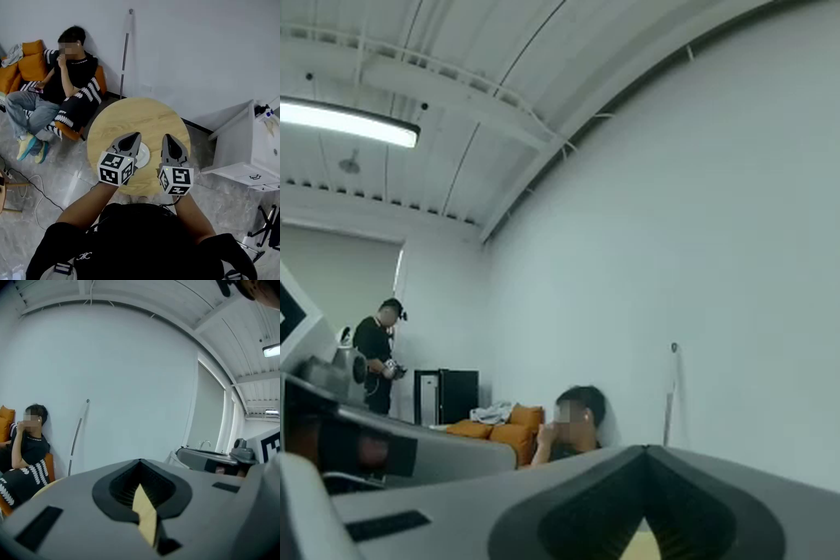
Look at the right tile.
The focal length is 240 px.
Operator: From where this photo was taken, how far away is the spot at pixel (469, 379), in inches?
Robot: 88.4 in
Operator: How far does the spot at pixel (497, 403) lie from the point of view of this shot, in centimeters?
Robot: 177.3 cm
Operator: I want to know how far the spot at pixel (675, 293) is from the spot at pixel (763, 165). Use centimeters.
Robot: 52.4 cm
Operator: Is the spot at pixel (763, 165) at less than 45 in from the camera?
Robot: yes
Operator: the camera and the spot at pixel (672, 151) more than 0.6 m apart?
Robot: yes
